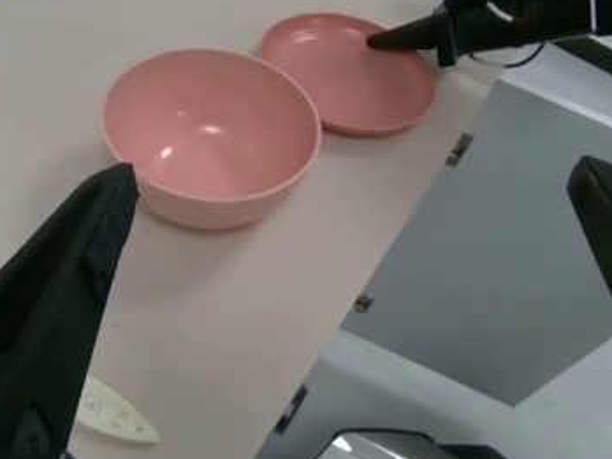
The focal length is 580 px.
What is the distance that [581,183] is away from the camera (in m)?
0.12

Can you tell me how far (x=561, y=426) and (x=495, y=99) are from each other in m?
0.89

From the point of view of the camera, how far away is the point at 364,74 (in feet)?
1.92

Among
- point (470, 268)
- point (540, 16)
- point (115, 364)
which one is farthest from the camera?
point (470, 268)

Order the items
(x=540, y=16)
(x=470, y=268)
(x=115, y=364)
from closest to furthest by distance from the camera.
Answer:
1. (x=115, y=364)
2. (x=540, y=16)
3. (x=470, y=268)

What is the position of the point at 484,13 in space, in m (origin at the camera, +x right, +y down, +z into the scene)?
(0.164, -0.199, 0.518)

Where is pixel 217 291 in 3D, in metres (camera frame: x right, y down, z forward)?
(-0.060, 0.042, 0.396)

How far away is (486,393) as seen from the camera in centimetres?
113.0

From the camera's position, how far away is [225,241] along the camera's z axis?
424mm

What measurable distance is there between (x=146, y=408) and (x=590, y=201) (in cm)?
29.2

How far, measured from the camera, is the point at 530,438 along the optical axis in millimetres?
1221

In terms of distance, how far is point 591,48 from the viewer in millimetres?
2054

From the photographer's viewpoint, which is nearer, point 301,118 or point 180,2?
point 301,118

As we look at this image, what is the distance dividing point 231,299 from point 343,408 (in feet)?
2.73

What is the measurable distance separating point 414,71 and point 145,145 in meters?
0.29

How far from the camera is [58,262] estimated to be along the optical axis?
9.7 centimetres

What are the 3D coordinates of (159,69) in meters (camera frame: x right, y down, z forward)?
(-0.110, -0.121, 0.431)

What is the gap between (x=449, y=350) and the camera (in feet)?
3.50

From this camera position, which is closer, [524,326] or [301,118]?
[301,118]

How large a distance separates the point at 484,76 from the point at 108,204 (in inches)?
22.96

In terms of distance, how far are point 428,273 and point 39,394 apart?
0.89 meters

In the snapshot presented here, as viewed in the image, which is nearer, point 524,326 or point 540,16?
point 540,16

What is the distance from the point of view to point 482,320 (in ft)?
3.18
